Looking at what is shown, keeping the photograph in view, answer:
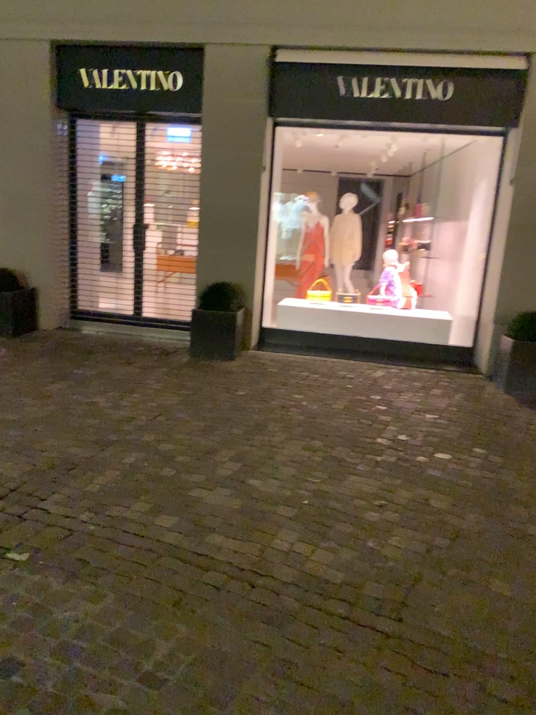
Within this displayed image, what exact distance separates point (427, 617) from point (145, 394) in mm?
2986

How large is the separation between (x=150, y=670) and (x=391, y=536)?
1.37 m

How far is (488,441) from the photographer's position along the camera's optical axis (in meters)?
4.12

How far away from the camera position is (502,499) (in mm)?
3252

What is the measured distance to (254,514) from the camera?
296cm

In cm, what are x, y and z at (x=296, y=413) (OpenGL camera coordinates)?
(22, -48, -447)

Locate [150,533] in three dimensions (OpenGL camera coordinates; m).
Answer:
(-0.53, -0.84, -2.71)

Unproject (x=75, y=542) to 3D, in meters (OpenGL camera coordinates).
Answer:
(-0.84, -0.84, -2.60)

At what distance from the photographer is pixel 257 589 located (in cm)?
235

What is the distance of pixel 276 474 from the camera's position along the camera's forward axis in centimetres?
341

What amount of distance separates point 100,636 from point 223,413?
2437 millimetres

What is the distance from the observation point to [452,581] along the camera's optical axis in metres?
2.50

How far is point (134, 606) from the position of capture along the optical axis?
2176 millimetres

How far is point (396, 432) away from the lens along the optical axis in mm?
4195

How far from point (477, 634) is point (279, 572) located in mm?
790

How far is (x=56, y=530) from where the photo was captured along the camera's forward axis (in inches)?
106

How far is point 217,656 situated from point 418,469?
2006 millimetres

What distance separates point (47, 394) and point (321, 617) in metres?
3.09
